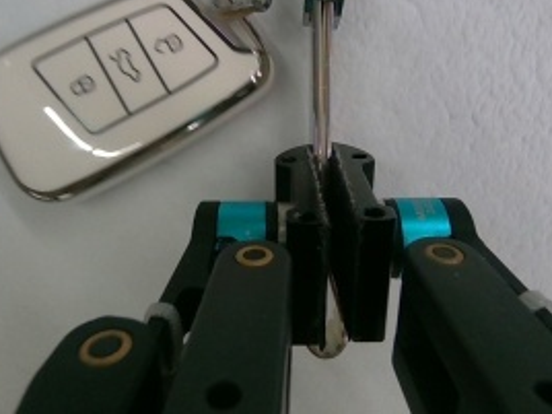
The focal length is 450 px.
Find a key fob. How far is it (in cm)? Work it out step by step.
Pixel: (118, 87)
Edges: (87, 10), (160, 158)
Span in pixels = √((160 - 87)² + (158 - 10)²) = 165 px
Physical span ≈ 4.4 cm
Depth = focal length × physical span / span in pixels = 450 × 4.4 / 165 = 12.0 cm
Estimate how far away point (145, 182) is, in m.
0.119
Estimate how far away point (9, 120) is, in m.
0.113
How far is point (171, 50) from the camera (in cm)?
11.5
